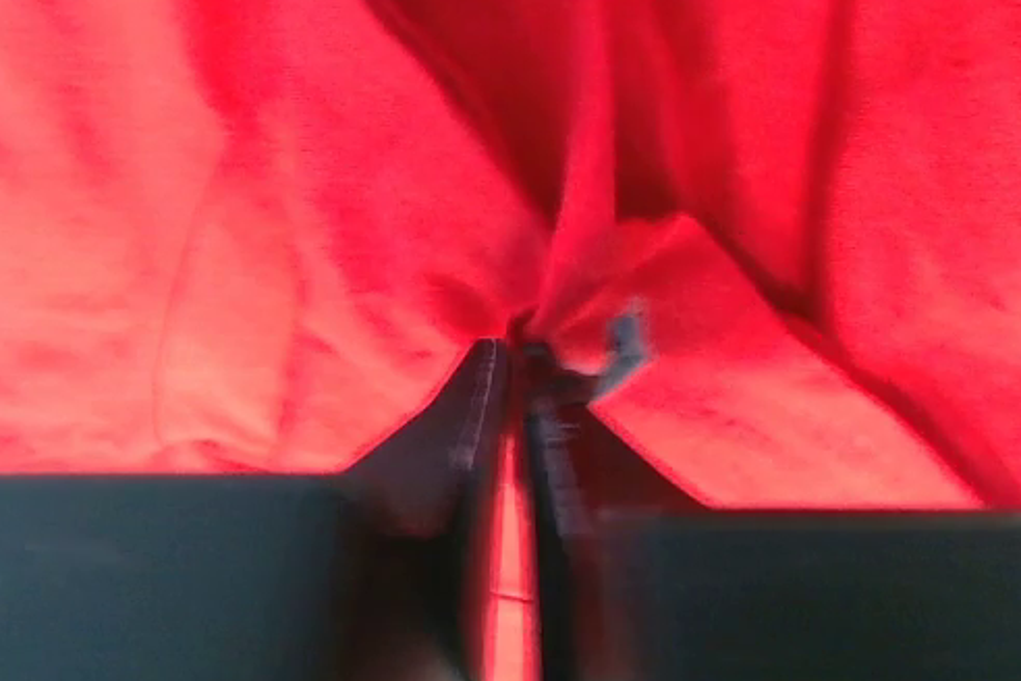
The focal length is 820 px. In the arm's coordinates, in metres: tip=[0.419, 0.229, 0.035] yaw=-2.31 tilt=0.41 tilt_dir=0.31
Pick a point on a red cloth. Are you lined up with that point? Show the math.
Red cloth: at (304, 82)
Spot straight below the gripper: (519, 348)
Gap right in the image ≈ -0.040 m
Gap up in the image ≈ 0.046 m
Image right, in the arm's axes = (cos(yaw), sin(yaw)) = (cos(-2.31), sin(-2.31)) = (-0.674, -0.739)
Image up, in the arm's axes = (-sin(yaw), cos(yaw)) = (0.739, -0.674)
Move = gap right × image right + gap up × image up = -0.040 × (-0.674, -0.739) + 0.046 × (0.739, -0.674) = (0.061, -0.001) m
Goal = tip + move = (0.419, 0.229) + (0.061, -0.001) = (0.480, 0.228) m
Length of the move = √(0.061² + (-0.001)²) = 0.061 m
Lined up (within 0.02 m)? 0.061 ≥ 0.02, so no
